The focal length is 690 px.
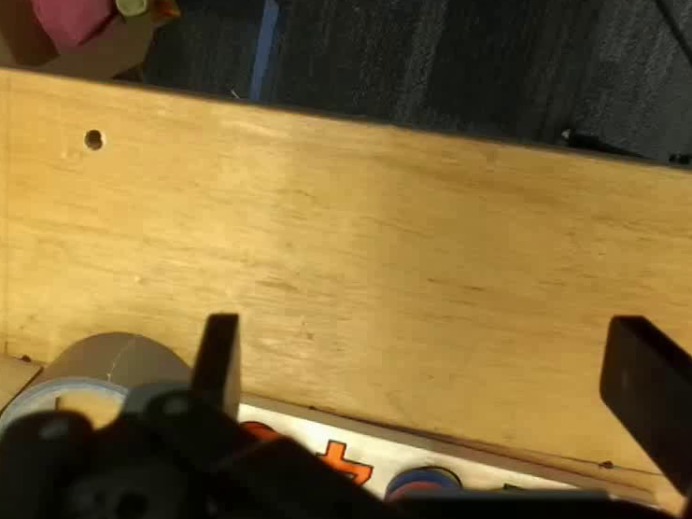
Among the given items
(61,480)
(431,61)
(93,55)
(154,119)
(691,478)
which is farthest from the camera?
(431,61)

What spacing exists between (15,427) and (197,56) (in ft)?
3.769

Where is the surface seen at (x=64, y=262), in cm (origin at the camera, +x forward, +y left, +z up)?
(32.1, 13.5, -0.2)

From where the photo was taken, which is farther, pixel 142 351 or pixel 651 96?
pixel 651 96

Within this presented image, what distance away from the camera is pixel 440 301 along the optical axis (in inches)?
12.59

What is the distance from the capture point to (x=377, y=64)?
3.795 ft

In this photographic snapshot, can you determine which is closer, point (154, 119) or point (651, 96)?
point (154, 119)

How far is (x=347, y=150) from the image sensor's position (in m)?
0.300

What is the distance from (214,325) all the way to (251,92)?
1091mm

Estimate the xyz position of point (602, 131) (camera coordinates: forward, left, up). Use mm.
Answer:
(1184, -430, 217)

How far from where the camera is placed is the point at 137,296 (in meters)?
0.325

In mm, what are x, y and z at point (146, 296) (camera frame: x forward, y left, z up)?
(325, 97, -18)

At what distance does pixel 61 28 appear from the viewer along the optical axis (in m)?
1.082

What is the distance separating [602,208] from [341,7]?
0.923 metres

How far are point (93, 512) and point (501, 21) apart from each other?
1148mm

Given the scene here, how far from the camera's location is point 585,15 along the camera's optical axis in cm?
112.6

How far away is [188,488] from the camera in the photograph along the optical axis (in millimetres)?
103

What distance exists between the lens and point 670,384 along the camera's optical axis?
0.453 feet

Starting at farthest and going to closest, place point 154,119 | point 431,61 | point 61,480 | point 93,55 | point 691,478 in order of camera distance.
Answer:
point 431,61
point 93,55
point 154,119
point 691,478
point 61,480

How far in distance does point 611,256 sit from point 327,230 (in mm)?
125

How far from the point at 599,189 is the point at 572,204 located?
12 mm

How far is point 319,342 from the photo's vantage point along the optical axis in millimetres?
328

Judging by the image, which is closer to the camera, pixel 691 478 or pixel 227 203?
pixel 691 478
